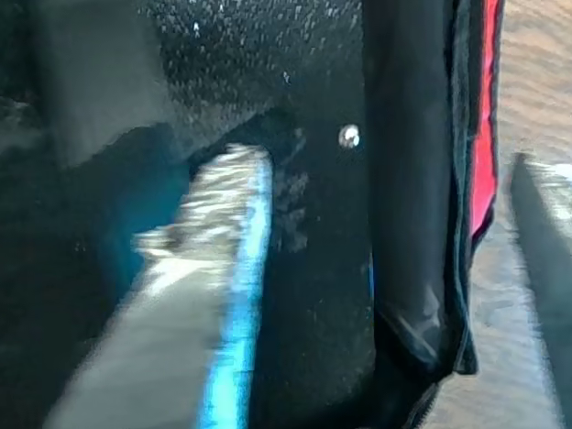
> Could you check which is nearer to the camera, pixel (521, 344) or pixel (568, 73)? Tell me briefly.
Pixel (568, 73) is closer.
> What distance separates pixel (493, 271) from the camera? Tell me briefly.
That's 430 mm.
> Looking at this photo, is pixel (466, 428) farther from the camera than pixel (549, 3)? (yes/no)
yes
